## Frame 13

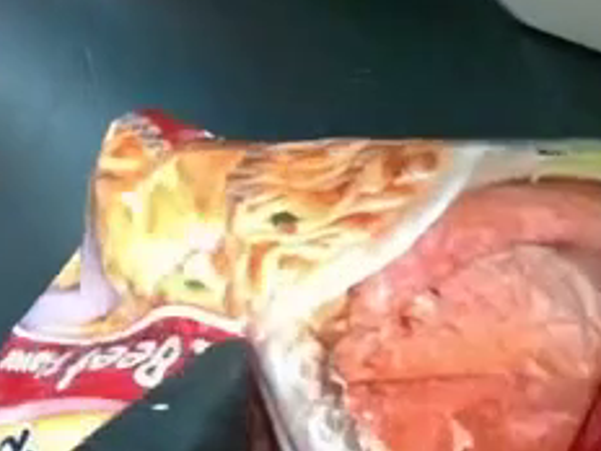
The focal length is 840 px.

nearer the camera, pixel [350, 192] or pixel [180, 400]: Pixel [180, 400]
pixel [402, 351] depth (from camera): 89 mm
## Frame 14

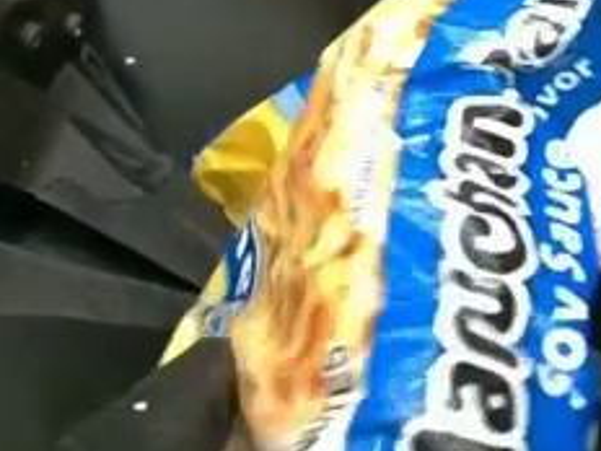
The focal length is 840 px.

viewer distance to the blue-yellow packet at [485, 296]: 81 mm
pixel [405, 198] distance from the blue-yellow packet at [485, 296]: 14 mm
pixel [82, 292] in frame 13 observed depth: 138 mm
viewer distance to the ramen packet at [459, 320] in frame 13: 88 mm
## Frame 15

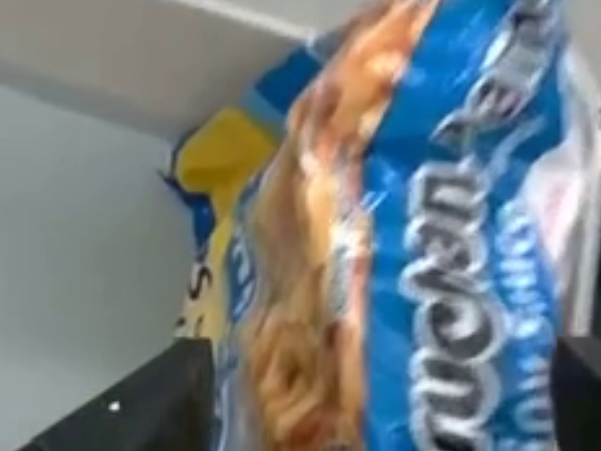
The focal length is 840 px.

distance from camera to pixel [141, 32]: 170 mm
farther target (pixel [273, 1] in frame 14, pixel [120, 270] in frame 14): Pixel [273, 1] in frame 14
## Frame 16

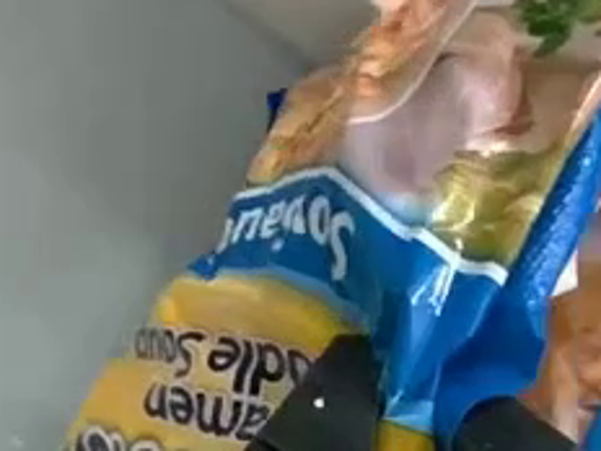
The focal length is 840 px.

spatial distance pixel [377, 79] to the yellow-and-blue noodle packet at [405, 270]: 34 mm
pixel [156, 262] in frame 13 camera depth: 124 mm
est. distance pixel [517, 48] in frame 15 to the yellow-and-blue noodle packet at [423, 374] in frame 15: 44 mm
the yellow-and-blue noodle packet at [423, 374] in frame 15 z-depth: 96 mm
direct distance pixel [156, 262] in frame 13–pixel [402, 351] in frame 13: 48 mm
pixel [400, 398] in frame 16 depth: 85 mm
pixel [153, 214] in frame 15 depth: 196 mm
